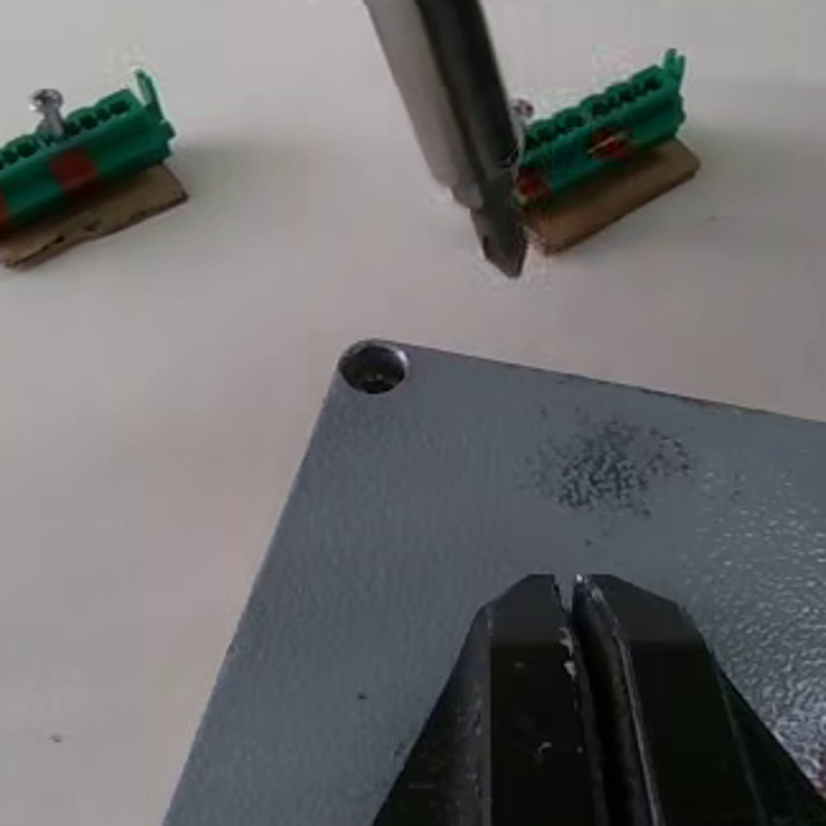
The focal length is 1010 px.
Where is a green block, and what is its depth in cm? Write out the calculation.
Position in the image: (636, 113)
Edge pixels: (584, 101), (618, 164)
Span in pixels = √((618 − 584)² + (164 − 101)²) = 72 px
True span ≈ 1.4 cm
Depth = focal length × true span / span in pixels = 1010 × 1.4 / 72 = 19.6 cm
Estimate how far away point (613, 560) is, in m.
0.109
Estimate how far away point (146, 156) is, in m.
0.211
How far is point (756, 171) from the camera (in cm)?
21.8
